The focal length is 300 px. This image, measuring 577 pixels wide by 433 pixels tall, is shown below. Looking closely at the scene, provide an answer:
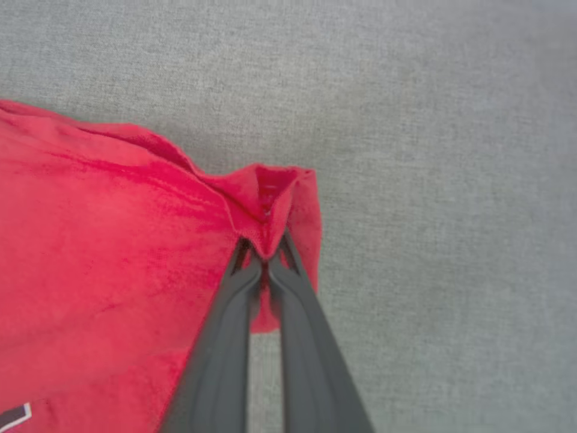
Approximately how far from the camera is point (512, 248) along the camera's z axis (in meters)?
0.173

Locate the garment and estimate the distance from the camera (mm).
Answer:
[58,217], 140 mm

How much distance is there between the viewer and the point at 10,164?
5.42 inches

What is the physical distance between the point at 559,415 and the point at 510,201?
13.2cm

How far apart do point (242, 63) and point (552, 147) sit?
0.615ft

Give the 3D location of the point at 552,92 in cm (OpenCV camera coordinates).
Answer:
(16.0, -7.5, 18.5)

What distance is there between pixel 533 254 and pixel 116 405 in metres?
0.238

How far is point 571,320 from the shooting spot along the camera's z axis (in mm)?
179

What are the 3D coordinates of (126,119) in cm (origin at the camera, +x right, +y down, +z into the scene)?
(-8.8, -5.3, 15.1)

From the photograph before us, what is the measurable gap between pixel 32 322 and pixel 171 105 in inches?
5.22

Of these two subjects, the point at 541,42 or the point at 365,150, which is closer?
the point at 365,150

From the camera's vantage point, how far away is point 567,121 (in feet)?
0.603

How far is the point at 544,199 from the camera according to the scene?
0.177 metres

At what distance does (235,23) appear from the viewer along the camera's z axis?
165mm

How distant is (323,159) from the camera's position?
0.530 feet

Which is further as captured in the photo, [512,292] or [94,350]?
[512,292]

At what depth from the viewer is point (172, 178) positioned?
14.3cm

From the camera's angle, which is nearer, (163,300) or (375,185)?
(163,300)
